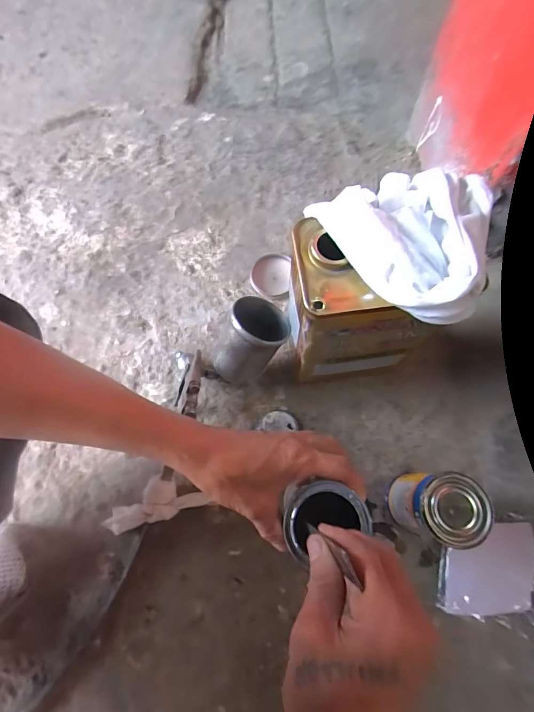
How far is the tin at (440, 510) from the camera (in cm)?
45.0
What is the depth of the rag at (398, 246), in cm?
33.0
